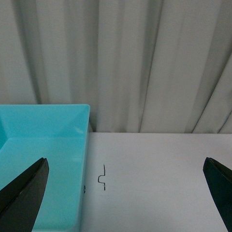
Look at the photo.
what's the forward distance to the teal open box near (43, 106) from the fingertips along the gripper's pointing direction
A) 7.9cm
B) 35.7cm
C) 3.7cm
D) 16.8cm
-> B) 35.7cm
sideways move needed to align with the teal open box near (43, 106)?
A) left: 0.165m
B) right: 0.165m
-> A) left: 0.165m
